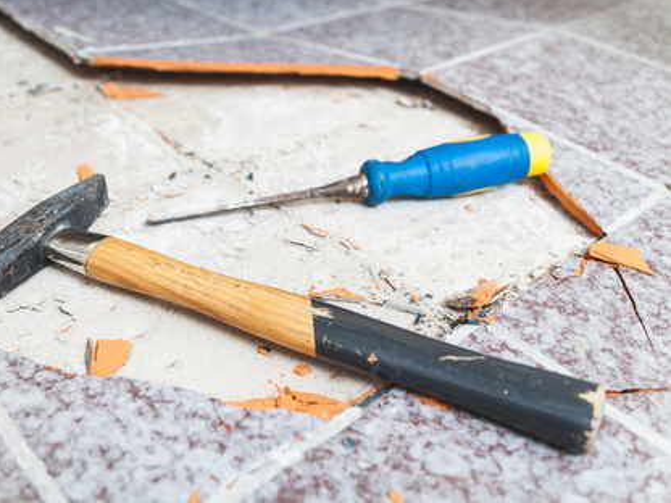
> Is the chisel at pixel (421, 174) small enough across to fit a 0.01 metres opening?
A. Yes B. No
B
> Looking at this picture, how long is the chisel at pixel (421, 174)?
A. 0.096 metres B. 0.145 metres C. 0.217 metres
C
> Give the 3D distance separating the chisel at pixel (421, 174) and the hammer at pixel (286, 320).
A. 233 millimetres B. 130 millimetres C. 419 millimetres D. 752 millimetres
B
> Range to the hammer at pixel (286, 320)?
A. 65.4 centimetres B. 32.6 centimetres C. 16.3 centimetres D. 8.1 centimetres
B
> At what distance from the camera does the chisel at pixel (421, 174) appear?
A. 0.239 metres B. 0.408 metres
B
